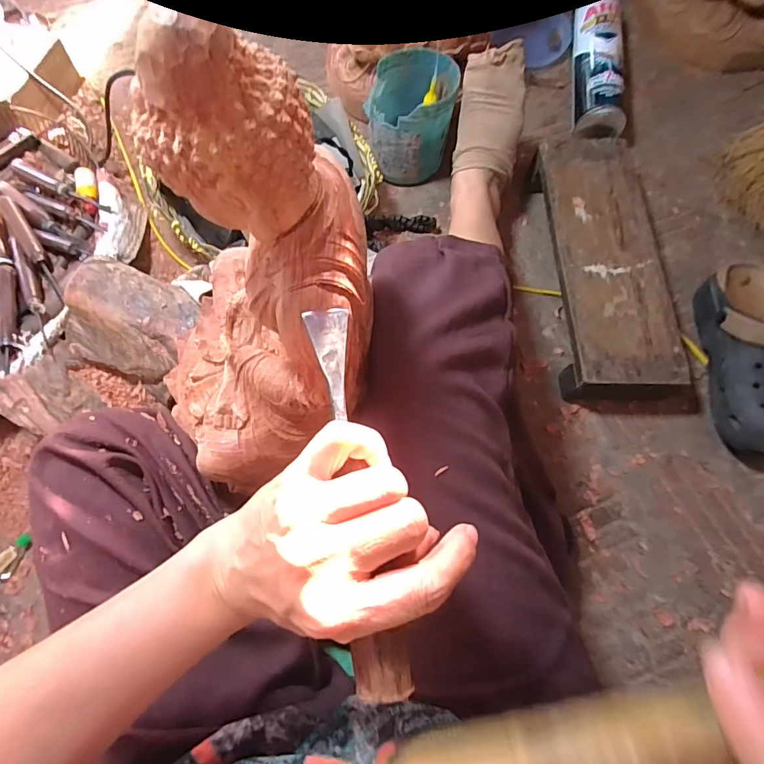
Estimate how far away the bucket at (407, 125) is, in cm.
60.7
